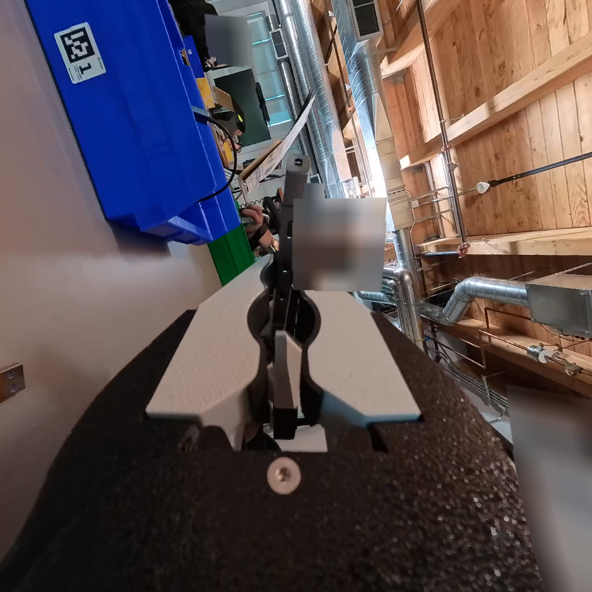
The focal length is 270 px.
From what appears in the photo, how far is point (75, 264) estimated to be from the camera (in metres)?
0.180

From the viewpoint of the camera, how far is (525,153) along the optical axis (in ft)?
8.626

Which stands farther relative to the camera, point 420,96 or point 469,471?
point 420,96

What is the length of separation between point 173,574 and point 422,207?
4.799 metres

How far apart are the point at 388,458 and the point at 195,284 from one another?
442 mm

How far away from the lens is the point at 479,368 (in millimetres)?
3670

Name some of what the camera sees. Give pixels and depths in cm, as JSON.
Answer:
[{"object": "hub", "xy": [296, 173], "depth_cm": 9.8}, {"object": "blue bin", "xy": [129, 120], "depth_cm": 21.9}, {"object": "grey table", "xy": [12, 208], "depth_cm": 14.3}]

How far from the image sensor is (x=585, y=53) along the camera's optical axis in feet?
5.613

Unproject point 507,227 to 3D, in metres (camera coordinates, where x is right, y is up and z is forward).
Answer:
(2.313, 0.763, 3.091)

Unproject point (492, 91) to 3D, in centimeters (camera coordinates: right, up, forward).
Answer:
(193.4, 202.7, 272.3)

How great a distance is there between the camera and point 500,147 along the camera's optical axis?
2851 mm

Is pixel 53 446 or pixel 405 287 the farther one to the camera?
pixel 405 287

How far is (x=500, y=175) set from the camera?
2.958 metres

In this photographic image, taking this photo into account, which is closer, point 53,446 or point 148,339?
point 53,446

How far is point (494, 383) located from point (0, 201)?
4283 millimetres

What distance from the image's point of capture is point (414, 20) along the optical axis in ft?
9.471

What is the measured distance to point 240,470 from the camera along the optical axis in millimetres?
51

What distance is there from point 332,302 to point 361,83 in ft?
13.882
